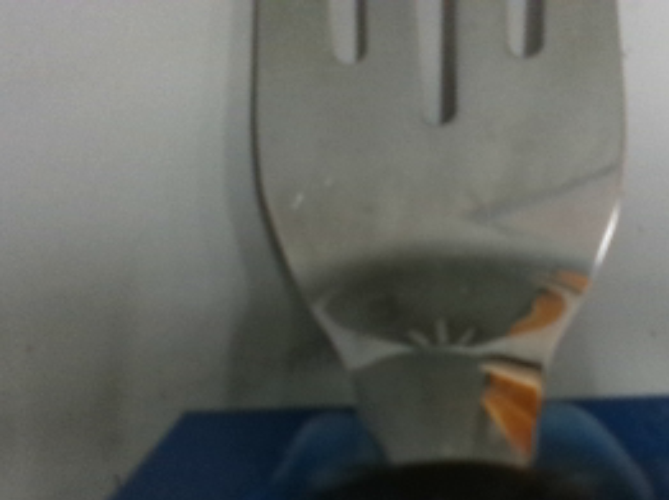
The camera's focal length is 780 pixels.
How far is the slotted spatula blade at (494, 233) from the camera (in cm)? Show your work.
Physical size ~ 3.7 cm
Endpoints: (274, 233), (614, 233)
Apparent size = 614 - 274 = 340 px
Distance = focal length * physical size / apparent size = 780 * 3.7 / 340 = 8.5 cm
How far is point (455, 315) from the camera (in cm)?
8.2
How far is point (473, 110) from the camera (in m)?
0.088
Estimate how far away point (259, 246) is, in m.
0.090
